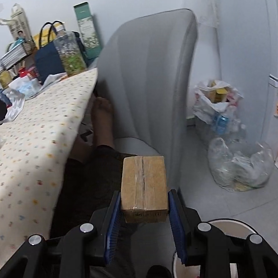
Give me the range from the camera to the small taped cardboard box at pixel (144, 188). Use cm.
11.6 cm.
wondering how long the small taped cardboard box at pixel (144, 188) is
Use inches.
1.9 in.
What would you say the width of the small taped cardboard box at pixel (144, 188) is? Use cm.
3.1 cm.
